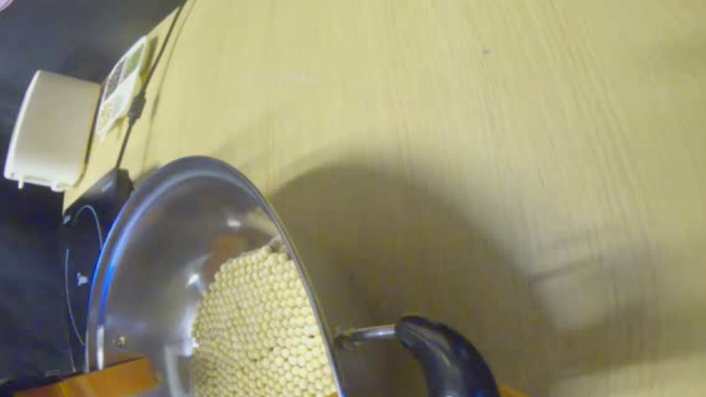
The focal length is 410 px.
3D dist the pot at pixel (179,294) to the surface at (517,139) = 267 mm
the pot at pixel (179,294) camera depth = 284 mm
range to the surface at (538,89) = 206 mm
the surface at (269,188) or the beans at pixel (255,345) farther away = the surface at (269,188)
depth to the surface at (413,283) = 227 mm
